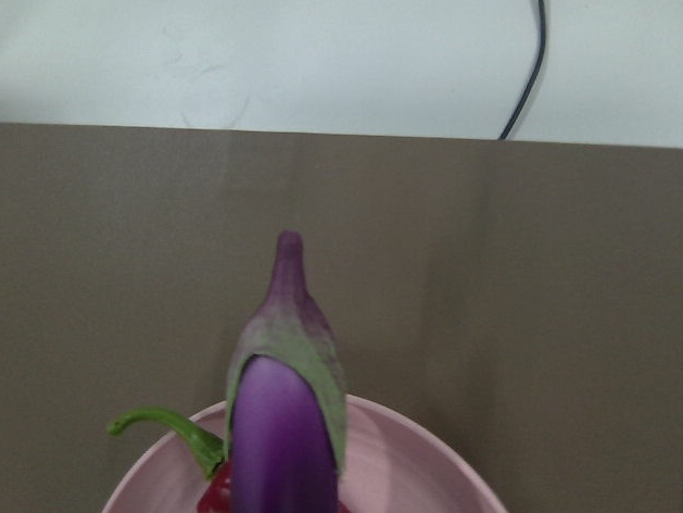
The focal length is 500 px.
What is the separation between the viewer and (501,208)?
0.23m

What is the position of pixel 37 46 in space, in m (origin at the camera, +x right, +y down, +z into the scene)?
(-0.290, -0.201, 0.480)

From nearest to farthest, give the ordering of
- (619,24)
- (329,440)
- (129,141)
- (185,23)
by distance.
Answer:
(329,440), (129,141), (619,24), (185,23)

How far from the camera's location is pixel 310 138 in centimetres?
26.5

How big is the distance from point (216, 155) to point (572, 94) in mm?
237

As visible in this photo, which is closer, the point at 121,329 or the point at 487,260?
the point at 487,260

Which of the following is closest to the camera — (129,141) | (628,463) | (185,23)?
(628,463)

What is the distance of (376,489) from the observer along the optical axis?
21.7cm

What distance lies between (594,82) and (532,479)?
260 mm

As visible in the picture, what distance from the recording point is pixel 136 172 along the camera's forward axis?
0.29 m

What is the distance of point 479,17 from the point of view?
1.202 ft

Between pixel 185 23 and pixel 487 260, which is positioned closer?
pixel 487 260

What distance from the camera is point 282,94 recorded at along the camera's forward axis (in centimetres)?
39.5

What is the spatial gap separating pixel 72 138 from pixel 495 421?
0.29 metres

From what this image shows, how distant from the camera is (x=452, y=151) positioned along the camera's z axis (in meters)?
0.24

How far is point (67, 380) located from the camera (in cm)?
27.3

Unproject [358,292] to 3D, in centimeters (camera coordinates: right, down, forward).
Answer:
(0.8, 1.8, 24.3)

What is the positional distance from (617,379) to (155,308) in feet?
0.73

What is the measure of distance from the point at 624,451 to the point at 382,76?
28.7cm

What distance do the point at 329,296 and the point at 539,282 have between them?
0.10m

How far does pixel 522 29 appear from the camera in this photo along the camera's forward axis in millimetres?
356

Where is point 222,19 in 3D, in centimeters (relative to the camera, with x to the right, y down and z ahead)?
(-10.1, -20.1, 42.8)

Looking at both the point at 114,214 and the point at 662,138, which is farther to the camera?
the point at 662,138
